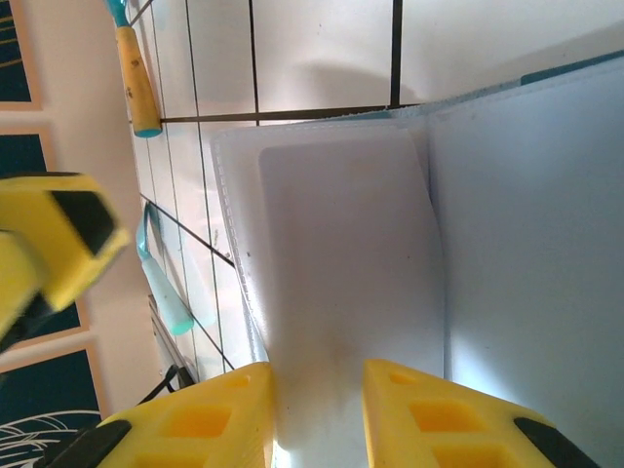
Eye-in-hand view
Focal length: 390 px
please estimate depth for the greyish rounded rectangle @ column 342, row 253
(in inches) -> 3.6 inches
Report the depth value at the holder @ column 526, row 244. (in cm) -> 9.1 centimetres
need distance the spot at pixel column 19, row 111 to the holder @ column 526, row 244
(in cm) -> 64.5 centimetres
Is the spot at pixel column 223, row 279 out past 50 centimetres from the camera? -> No
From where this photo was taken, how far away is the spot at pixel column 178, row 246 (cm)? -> 40.9 centimetres
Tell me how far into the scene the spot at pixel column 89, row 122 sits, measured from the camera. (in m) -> 0.561 metres
